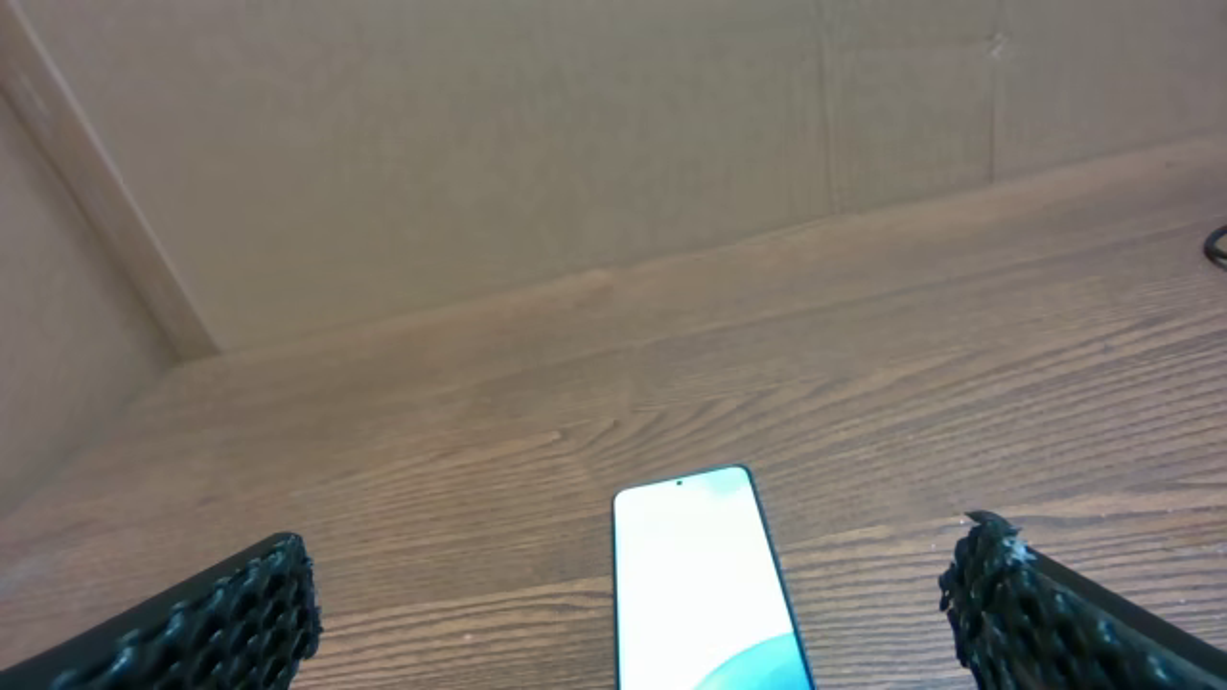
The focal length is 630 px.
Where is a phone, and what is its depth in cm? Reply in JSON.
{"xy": [710, 635], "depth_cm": 25.2}
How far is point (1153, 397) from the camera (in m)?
0.310
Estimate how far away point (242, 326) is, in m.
0.669
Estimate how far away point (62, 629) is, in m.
0.366
